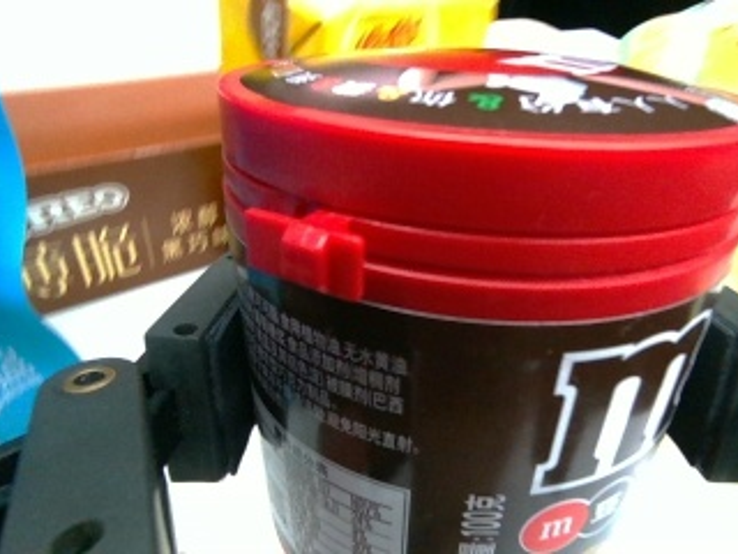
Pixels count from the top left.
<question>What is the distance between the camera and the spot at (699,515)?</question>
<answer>Estimated at 144 mm.</answer>
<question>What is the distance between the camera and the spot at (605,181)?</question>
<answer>Estimated at 43 mm.</answer>
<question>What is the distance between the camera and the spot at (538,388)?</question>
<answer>Estimated at 54 mm.</answer>
